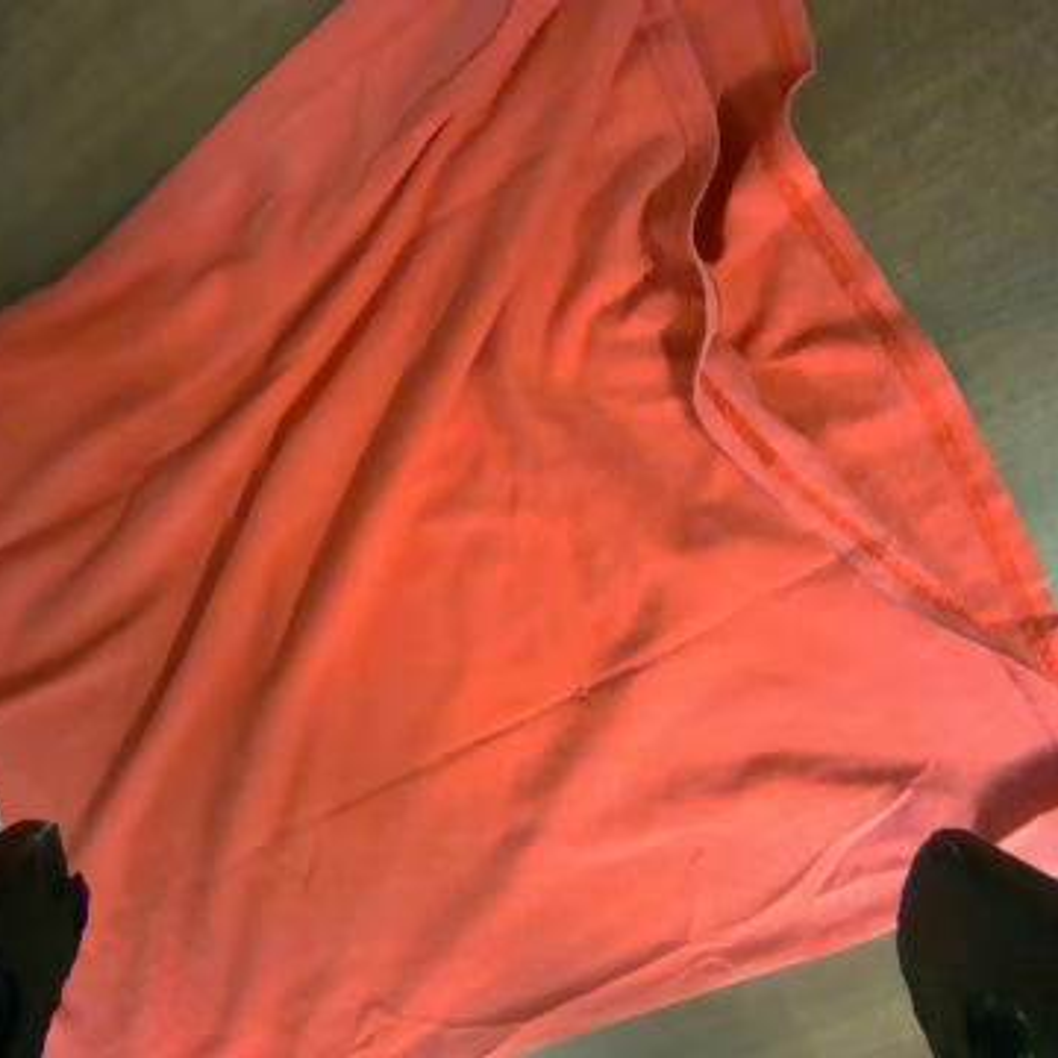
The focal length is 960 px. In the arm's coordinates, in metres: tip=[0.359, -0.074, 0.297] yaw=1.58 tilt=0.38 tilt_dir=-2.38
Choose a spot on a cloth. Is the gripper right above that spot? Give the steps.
Cloth: pixel (415, 559)
Spot straight below the gripper: (687, 503)
Gap right in the picture ≈ -0.115 m
Gap up in the picture ≈ -0.030 m
Picture right, in the arm's axes = (cos(yaw), sin(yaw)) = (cos(1.58), sin(1.58)) = (-0.009, 1.000)
Picture up, in the arm's axes = (-sin(yaw), cos(yaw)) = (-1.000, -0.009)
Move = gap right × picture right + gap up × picture up = -0.115 × (-0.009, 1.000) + (-0.030) × (-1.000, -0.009) = (0.031, -0.115) m
New position = tip + move = (0.359, -0.074) + (0.031, -0.115) = (0.390, -0.189) m
Length of the move = √(0.031² + (-0.115)²) = 0.119 m
Lined up (within 0.02 m)? 0.119 ≥ 0.02, so no
